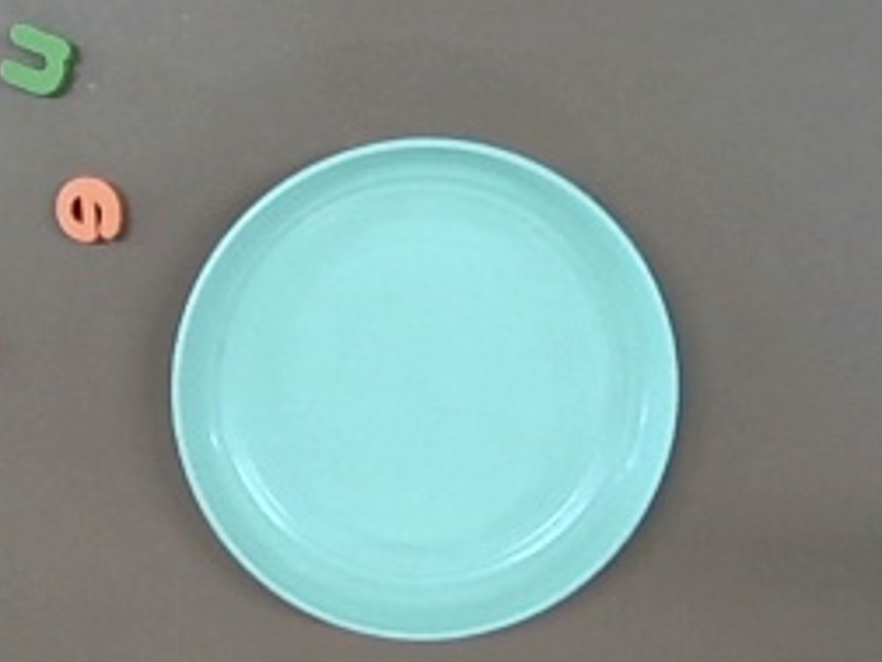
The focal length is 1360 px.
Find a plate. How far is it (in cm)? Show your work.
Pixel: (428, 383)
Edge pixels: (173, 388), (677, 388)
Apparent size = 677 − 173 = 504 px
Real size ≈ 19.9 cm
Depth = focal length × real size / apparent size = 1360 × 19.9 / 504 = 53.7 cm
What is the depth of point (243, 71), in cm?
52.9
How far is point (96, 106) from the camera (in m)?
0.54
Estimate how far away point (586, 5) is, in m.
0.52
